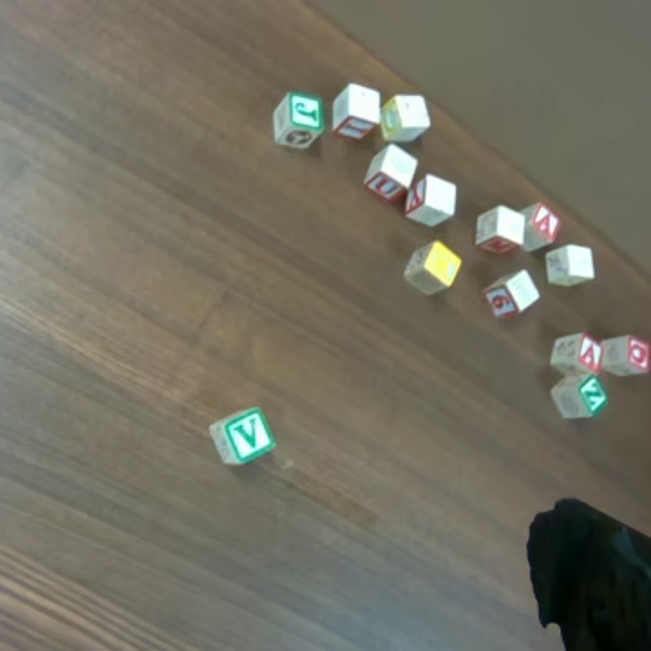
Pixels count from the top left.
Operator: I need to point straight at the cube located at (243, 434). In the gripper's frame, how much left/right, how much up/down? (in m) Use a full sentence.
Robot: To line the gripper up with the cube located at (243, 434) in its own frame, it should move 0.012 m left and 0.167 m down.
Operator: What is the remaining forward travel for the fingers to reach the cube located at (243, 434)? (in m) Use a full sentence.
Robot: Measured along the approach axis, the fingertips are short of the cube located at (243, 434) by 0.253 m.
